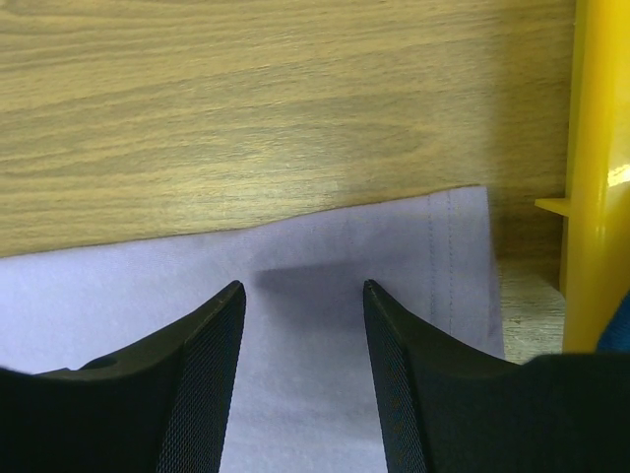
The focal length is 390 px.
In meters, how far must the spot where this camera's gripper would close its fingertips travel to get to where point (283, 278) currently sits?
0.015

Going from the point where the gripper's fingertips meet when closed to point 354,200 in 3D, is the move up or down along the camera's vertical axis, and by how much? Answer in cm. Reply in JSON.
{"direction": "up", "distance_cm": 3.4}

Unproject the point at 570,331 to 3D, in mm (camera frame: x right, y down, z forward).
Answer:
(56, 21, 85)

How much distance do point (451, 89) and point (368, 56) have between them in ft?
0.104

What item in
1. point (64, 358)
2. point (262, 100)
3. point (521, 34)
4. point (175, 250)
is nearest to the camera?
point (521, 34)

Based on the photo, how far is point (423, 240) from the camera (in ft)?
0.475

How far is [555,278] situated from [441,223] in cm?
4.4

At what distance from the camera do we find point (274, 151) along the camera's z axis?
153 mm

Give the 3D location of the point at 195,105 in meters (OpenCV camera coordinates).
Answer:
(-0.050, -0.055, 0.158)

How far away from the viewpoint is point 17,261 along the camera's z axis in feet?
0.641

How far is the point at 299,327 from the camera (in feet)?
0.535

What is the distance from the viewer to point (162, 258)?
0.174 metres

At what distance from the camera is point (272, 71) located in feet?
0.486

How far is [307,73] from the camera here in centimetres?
14.5

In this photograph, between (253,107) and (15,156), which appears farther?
(15,156)

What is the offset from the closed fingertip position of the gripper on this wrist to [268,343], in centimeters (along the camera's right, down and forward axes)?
(-1.5, 2.6, 1.9)

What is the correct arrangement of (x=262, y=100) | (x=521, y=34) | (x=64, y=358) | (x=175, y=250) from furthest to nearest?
1. (x=64, y=358)
2. (x=175, y=250)
3. (x=262, y=100)
4. (x=521, y=34)

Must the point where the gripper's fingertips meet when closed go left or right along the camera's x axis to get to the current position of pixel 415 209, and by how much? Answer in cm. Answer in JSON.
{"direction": "right", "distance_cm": 4.3}

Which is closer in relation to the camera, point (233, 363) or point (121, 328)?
point (233, 363)

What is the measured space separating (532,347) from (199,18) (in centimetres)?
18.0

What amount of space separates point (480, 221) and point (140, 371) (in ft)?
0.386

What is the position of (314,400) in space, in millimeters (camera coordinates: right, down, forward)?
(-1, 70, 167)

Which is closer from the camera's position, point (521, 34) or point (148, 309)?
point (521, 34)

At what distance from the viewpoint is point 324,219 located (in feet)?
0.502

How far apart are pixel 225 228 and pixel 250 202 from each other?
0.016 meters

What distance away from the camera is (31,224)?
0.190m

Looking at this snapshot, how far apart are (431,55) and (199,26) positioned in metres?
0.091
